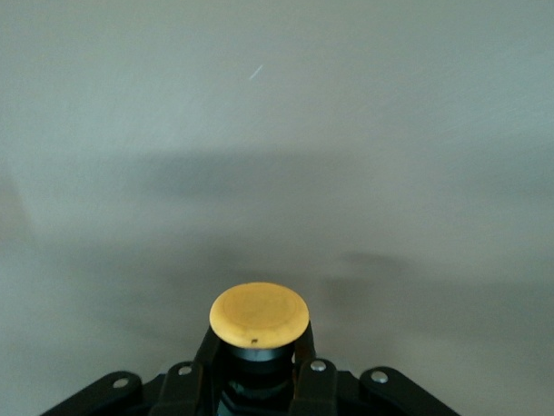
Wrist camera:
Input: Which is nearer to the camera, would you say: the orange cap at x=259, y=314 or the surface at x=44, y=296?
Output: orange cap at x=259, y=314
Input: I want the one farther from the camera, the surface at x=222, y=414 or the surface at x=410, y=81.
Output: surface at x=410, y=81
Input: Please determine how far apart the orange cap at x=259, y=314 and the surface at x=410, y=81 are. I need it in m.
Output: 0.156
